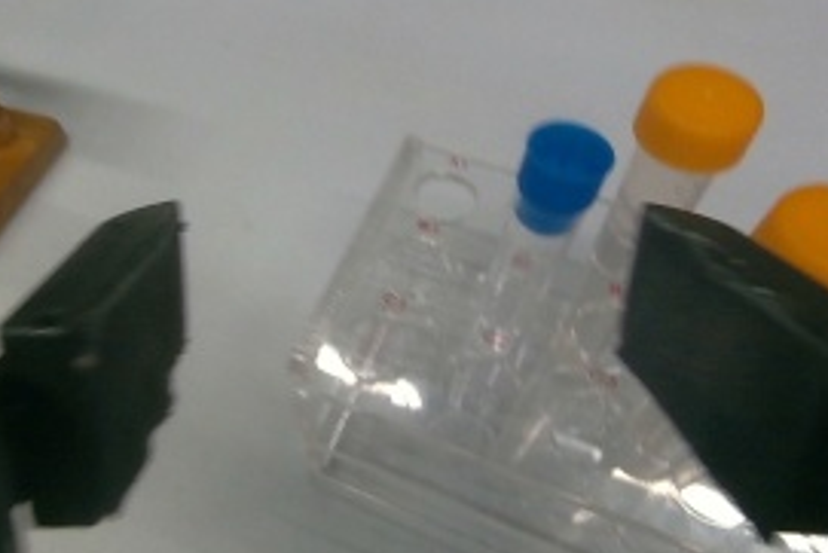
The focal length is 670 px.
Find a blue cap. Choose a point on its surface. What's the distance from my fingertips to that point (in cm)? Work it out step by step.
Where the fingertips would meet: at (391, 248), depth ~ 11.2 cm
Blue cap: at (566, 166), depth ~ 12.2 cm
Forward = object depth - fingertip depth = 12.2 - 11.2 = 1.0 cm
Right of the fingertips ~ 3.3 cm
Down from the fingertips ~ -1.5 cm
Total distance = sqrt(forward**2 + right**2 + down**2) = sqrt(1.0**2 + 3.3**2 + (-1.5)**2) = 3.8 cm
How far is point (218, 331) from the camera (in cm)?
23.3
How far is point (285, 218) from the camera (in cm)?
26.3
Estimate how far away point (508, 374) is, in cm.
14.7
